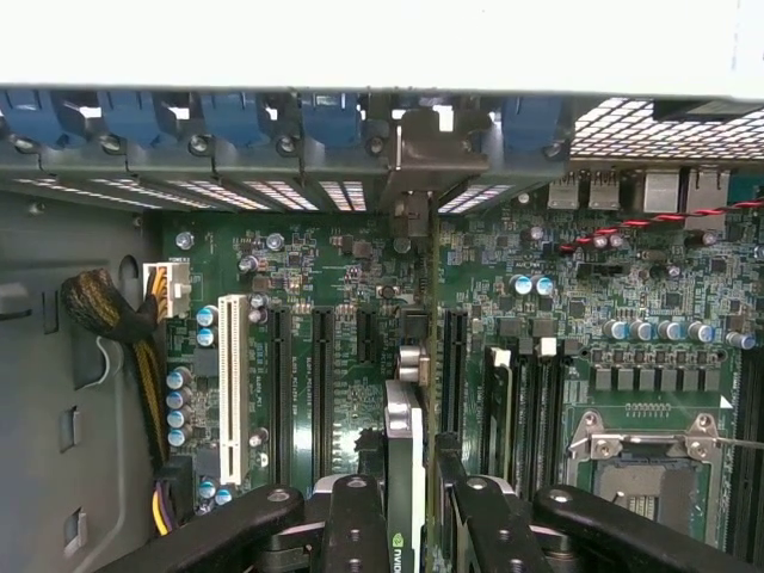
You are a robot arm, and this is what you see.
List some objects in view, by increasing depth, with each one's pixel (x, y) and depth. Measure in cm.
- blue plastic clip: [44, 117]; 9.5 cm
- blue plastic clip: [239, 118]; 9.6 cm
- blue plastic clip: [528, 123]; 9.6 cm
- blue plastic clip: [334, 121]; 9.6 cm
- blue plastic clip: [145, 118]; 9.7 cm
- black cable bundle: [91, 299]; 15.2 cm
- red and black wire: [661, 219]; 17.5 cm
- green motherboard: [552, 367]; 21.9 cm

